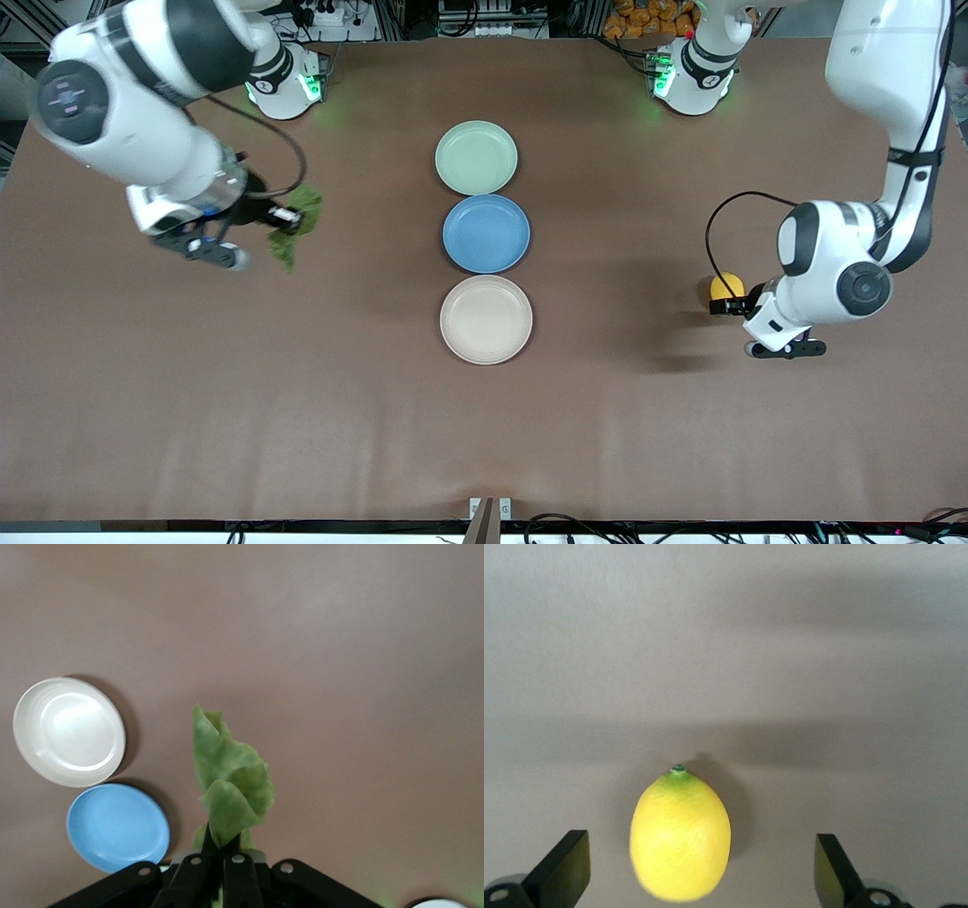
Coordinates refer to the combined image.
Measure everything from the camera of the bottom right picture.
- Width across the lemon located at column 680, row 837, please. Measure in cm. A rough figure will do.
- 5 cm
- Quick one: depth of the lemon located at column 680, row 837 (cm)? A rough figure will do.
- 19 cm
